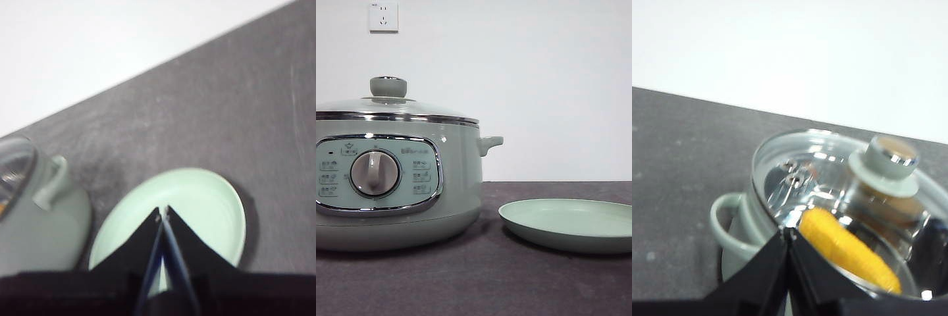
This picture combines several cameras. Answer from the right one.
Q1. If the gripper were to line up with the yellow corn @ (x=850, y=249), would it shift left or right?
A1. right

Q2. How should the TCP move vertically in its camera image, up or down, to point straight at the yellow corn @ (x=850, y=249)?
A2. down

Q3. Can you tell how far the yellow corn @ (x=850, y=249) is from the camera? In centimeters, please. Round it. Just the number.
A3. 31

